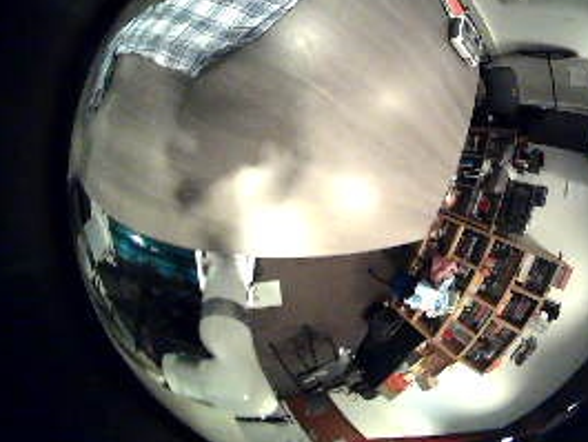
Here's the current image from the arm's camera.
Query: what is distance of the spot at pixel x=327, y=276 to the camera
Measure in millimetres. Number only.
Result: 1478
Query: Compared with the spot at pixel x=482, y=163, is the spot at pixel x=216, y=207 closer to the camera?
Result: Yes.
Query: Find the depth of the spot at pixel x=478, y=52. Measure in millimetres. Number only.
Result: 116
Query: In three-dimensional space, how far apart are the spot at pixel x=387, y=138 and the spot at pixel x=460, y=227? Measure in millimetres. Number only.
Result: 1785
Query: Given 200 mm, is the spot at pixel x=387, y=138 nearer the camera than that?
Result: No.
Query: Give the depth of the spot at pixel x=460, y=227 relative to the camera. Measure in millimetres. Number only.
Result: 1179
Query: What's the depth of the spot at pixel x=351, y=292 in this frame? Measure in millimetres. Number only.
Result: 1653
